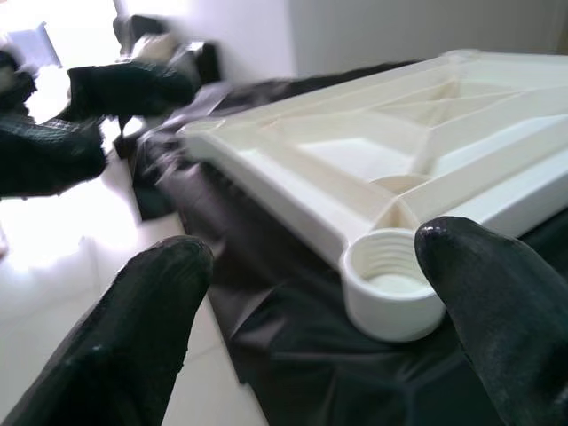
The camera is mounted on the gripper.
For this image, determine the depth of point column 167, row 290.
A: 3 inches B: 14 inches C: 8 inches D: 5 inches
Answer: A
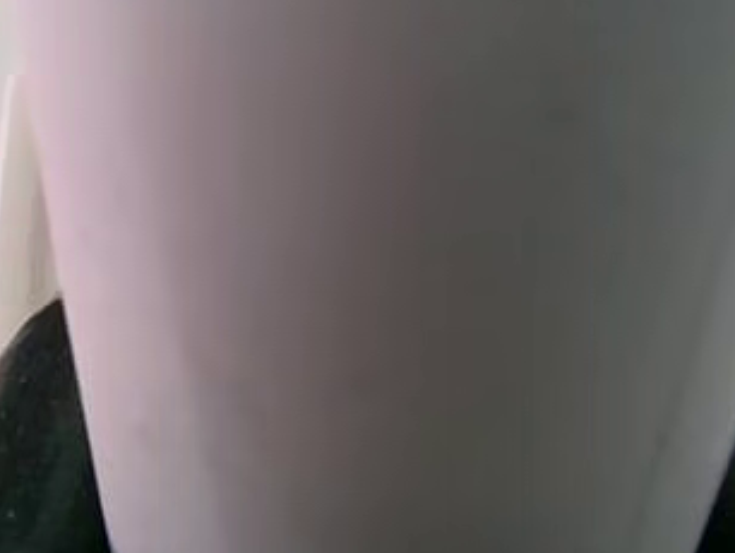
For this image, determine the depth of point column 623, row 123. No need to be exact.
Answer: 2 inches
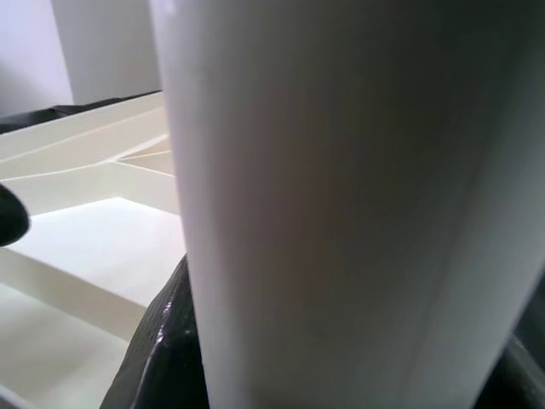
For this image, determine the depth of the leg near column 341, row 205.
A: 2 inches B: 3 inches
Answer: A
